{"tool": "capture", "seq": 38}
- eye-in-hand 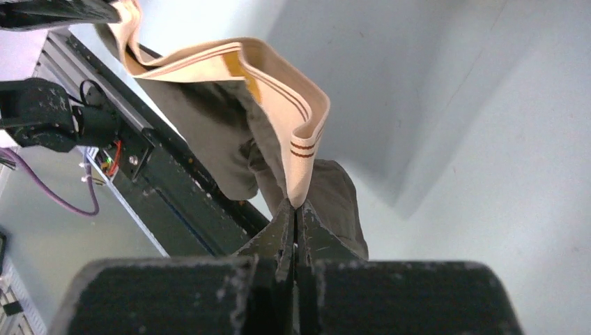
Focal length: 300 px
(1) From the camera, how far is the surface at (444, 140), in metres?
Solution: Estimated at 0.295 meters.
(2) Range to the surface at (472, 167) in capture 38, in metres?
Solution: Close to 0.284 meters.
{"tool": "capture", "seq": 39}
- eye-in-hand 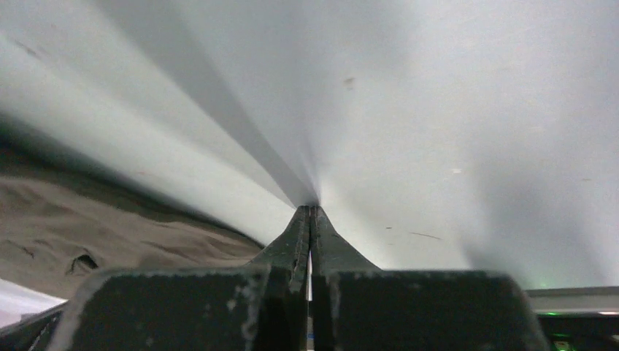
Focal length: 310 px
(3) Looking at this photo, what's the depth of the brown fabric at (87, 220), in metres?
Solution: Looks like 0.181 meters.
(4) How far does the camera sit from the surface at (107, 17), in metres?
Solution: Looks like 0.090 meters.
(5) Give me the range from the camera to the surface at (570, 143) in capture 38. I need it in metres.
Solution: The surface at (570, 143) in capture 38 sits about 0.253 meters away.
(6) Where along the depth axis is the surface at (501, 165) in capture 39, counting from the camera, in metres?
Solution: The depth is 0.111 meters.
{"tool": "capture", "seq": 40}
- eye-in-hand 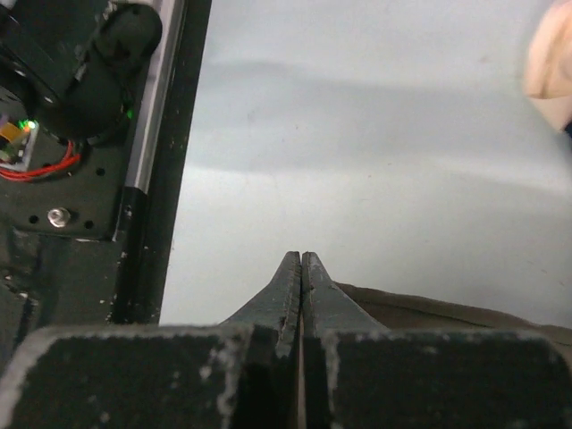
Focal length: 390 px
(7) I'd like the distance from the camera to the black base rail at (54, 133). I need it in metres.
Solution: The camera is 0.278 meters from the black base rail at (54, 133).
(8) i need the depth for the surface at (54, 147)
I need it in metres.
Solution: Its depth is about 0.293 meters.
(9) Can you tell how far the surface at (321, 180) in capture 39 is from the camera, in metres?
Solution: The surface at (321, 180) in capture 39 sits about 0.134 meters away.
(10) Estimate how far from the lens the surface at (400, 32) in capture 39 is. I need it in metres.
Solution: Roughly 0.081 meters from the viewpoint.
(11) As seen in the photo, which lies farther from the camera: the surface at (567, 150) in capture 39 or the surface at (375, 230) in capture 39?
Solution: The more distant is the surface at (375, 230) in capture 39.
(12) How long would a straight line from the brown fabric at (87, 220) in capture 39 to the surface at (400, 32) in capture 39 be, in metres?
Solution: It's about 0.194 meters.
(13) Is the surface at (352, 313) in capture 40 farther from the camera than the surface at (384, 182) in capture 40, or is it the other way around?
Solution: The farther one is the surface at (384, 182) in capture 40.
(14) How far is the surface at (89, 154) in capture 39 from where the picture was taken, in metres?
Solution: Its depth is about 0.147 meters.
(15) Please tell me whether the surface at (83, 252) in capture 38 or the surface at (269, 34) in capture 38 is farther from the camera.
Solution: The surface at (83, 252) in capture 38, by depth.
